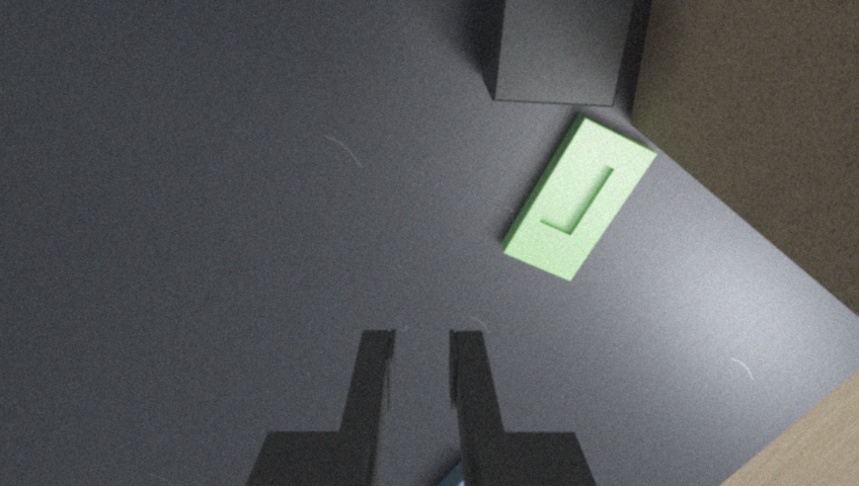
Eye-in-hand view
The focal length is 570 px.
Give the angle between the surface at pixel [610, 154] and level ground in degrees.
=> 0°
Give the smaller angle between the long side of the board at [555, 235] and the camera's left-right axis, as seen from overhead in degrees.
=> 65°
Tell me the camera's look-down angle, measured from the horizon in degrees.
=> 63°
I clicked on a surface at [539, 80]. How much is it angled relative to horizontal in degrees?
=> 0°
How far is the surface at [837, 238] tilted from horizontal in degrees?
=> 90°
